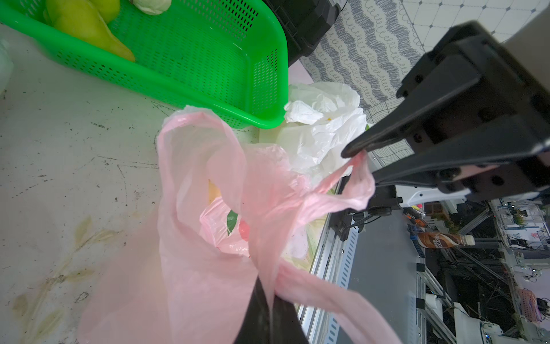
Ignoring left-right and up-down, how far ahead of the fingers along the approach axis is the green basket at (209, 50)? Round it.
about 40 centimetres
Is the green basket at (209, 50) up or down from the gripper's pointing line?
up
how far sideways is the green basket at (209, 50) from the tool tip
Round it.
13 centimetres to the left
